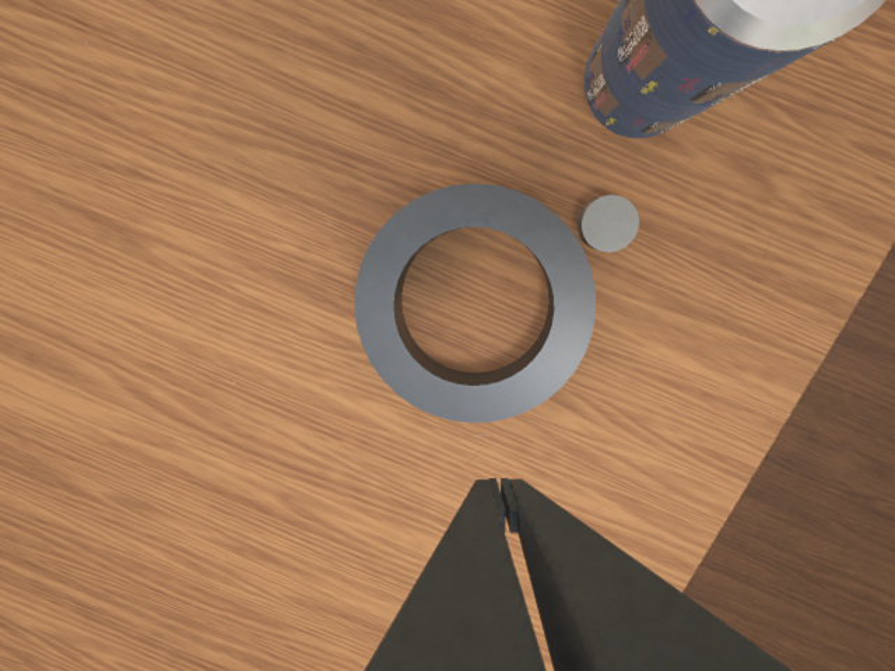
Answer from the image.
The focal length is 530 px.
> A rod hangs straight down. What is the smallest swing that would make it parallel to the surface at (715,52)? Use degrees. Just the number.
0
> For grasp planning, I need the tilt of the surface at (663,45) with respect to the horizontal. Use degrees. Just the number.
90
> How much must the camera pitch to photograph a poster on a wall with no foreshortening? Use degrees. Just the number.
78
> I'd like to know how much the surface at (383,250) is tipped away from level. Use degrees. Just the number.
0
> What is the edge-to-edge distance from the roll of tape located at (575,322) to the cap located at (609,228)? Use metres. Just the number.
0.005
